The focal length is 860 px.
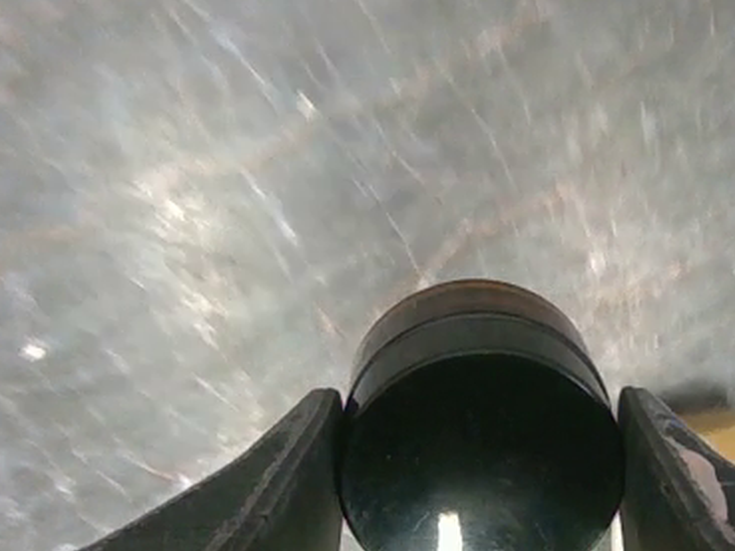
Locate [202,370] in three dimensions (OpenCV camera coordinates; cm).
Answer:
(-4.8, 2.9, 26.4)

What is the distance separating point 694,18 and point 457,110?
2.89 inches

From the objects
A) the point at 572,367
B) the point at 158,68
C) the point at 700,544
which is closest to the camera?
the point at 700,544

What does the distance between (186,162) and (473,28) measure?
88 mm

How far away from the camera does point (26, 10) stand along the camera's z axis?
24.1cm

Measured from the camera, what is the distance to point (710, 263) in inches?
10.06

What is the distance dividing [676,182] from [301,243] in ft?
0.37

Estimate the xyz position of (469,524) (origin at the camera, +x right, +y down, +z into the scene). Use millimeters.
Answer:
(16, 38, 129)

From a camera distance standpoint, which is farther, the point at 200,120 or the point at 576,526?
the point at 200,120

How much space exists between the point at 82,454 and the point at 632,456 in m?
0.20

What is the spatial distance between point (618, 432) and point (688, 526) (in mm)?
43

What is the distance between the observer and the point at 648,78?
24.3 centimetres

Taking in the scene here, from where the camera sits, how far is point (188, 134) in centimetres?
24.8

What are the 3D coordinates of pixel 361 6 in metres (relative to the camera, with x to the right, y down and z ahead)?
(-0.001, -0.073, 0.239)

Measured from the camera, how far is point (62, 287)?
0.26m

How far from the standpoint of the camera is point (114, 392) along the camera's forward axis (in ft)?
0.87

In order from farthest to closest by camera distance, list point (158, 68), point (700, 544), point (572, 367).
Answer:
point (158, 68) > point (572, 367) > point (700, 544)

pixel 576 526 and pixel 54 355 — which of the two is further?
pixel 54 355

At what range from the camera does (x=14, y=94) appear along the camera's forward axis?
0.25 metres

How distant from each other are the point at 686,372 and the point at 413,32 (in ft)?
0.44

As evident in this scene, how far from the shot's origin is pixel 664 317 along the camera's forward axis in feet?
0.85

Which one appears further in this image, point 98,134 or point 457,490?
point 98,134

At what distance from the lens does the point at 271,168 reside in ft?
0.82
